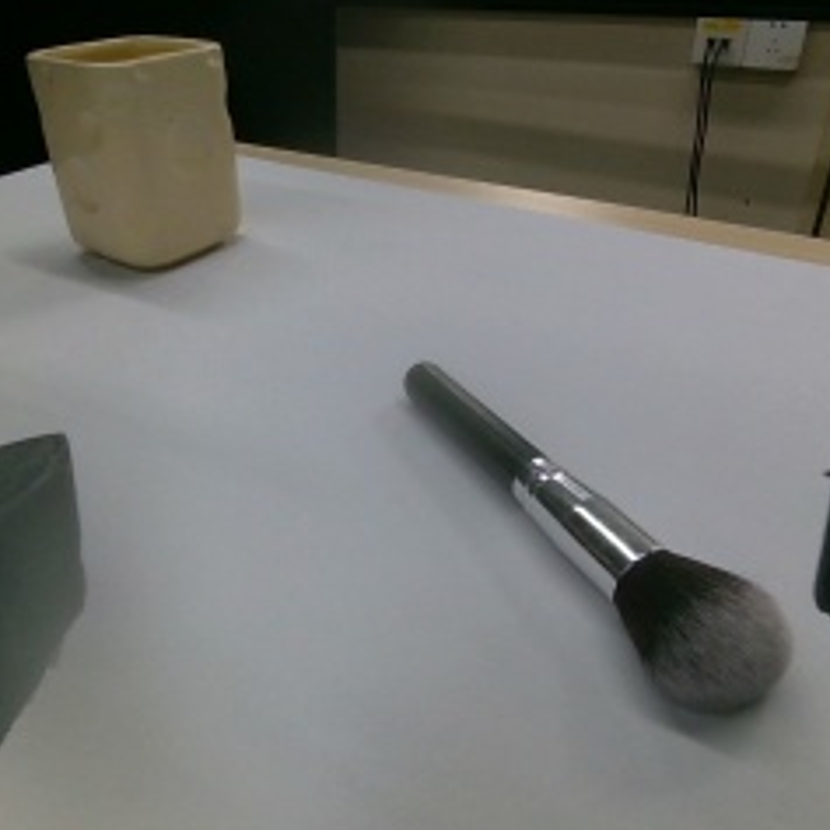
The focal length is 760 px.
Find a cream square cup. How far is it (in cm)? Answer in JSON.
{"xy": [138, 131], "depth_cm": 37.7}
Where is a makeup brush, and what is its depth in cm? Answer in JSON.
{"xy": [709, 635], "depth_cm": 16.8}
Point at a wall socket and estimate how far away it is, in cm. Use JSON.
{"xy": [768, 43], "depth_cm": 124.1}
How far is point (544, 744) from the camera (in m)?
0.17
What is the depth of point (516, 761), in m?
0.17
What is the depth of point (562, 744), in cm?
17.2
